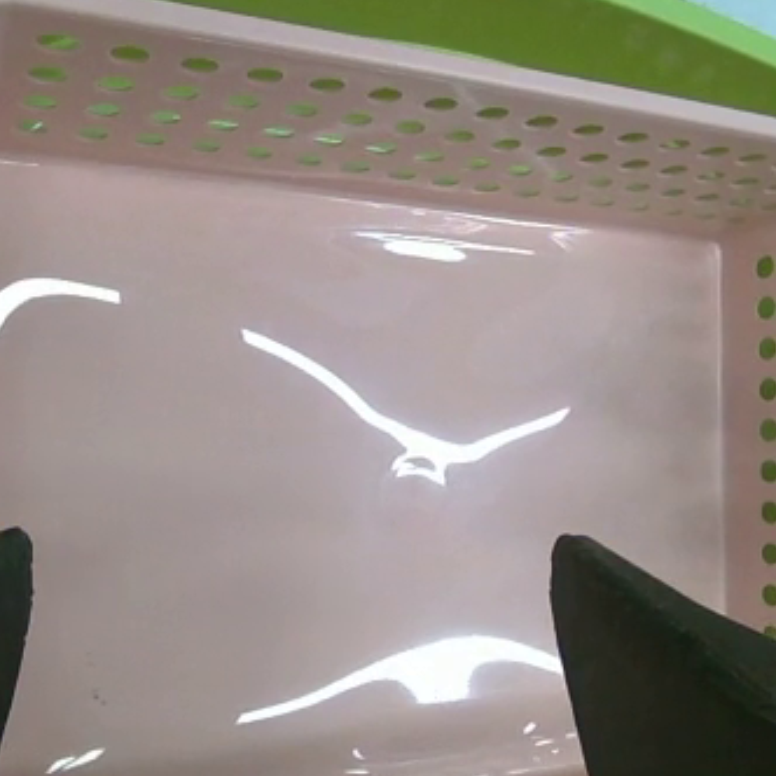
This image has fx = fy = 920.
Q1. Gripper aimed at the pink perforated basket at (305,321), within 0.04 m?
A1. No.

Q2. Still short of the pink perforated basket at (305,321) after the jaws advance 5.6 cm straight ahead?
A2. Yes.

